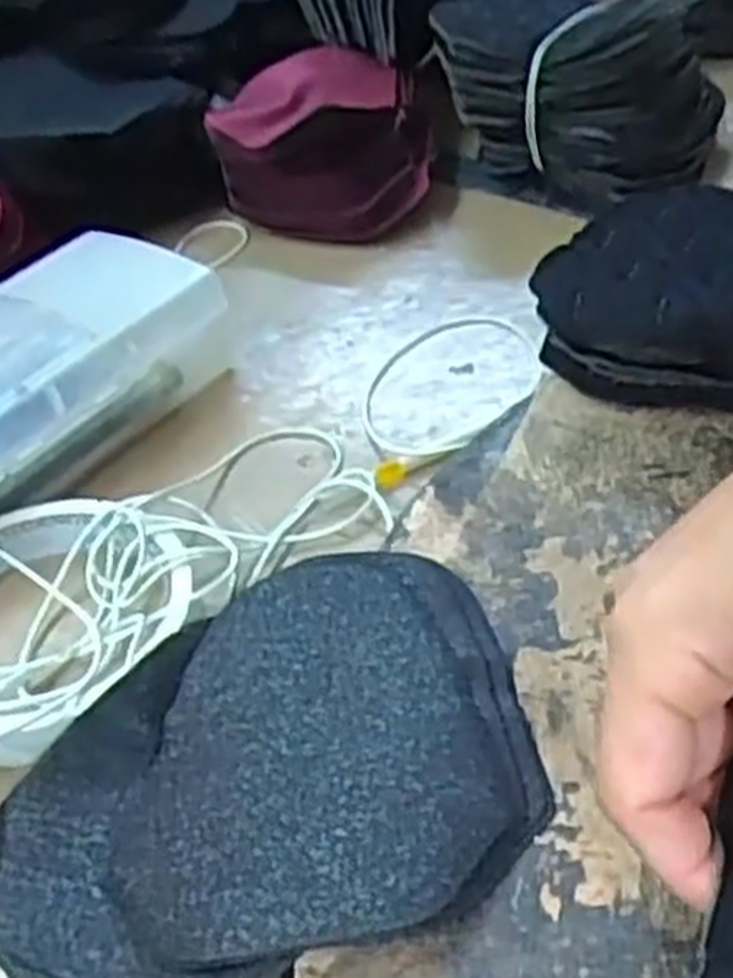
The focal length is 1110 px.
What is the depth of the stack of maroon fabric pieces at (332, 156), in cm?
51.9
